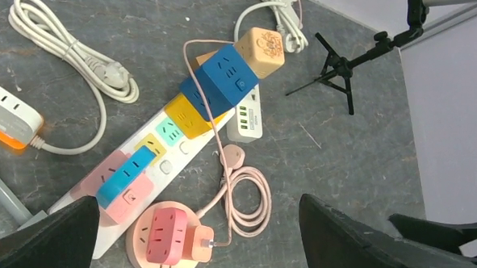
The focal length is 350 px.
(1) How much reach is still needed along the approach axis to get level with the white power strip seen at (180, 152)? Measure in metres. Number only.
Solution: 0.230
(2) Please say if the red-pink plug seen at (169, 223) is on the left or right of the tool.
Solution: left
(3) My fingers vs the white power strip seen at (180, 152): how far apart, left to right? Measure in metres. Number only. Positive means right.
Solution: -0.025
(4) Along the approach direction, how far must the gripper still advance to reach the red-pink plug seen at (169, 223)? Measure in metres. Number only.
Solution: 0.116
